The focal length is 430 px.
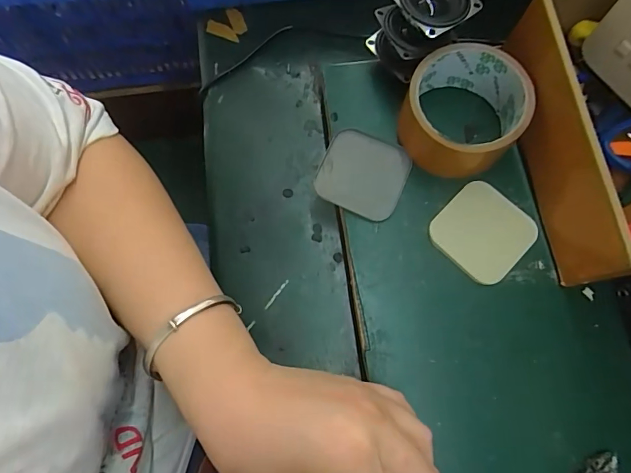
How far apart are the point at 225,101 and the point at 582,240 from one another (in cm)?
31.0

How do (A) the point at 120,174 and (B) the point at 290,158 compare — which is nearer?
(A) the point at 120,174

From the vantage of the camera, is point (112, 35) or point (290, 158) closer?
point (290, 158)

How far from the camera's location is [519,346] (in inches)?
12.00

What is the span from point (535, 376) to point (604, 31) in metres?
0.245

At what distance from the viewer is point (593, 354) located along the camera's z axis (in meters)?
0.300

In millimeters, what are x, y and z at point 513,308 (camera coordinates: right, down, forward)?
(143, 52, 310)

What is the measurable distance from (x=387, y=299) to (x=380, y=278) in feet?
0.051

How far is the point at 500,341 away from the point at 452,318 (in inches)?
1.44

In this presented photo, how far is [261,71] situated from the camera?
39.6 cm

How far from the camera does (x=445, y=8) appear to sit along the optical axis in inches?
12.20

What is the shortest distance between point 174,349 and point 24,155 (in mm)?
138

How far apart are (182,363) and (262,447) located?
2.50 inches

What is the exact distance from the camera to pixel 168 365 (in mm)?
235

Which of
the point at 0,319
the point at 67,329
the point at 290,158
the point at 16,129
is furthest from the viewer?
the point at 290,158

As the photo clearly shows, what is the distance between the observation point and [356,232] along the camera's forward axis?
0.323 meters

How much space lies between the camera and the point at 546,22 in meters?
0.302

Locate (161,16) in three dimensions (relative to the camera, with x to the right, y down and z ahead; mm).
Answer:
(-297, -424, 827)

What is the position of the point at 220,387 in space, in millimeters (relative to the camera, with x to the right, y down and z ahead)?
(-50, 80, 227)

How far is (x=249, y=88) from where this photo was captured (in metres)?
0.392

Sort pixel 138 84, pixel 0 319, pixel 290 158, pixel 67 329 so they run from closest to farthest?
pixel 0 319 → pixel 67 329 → pixel 290 158 → pixel 138 84

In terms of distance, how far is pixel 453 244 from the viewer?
319mm
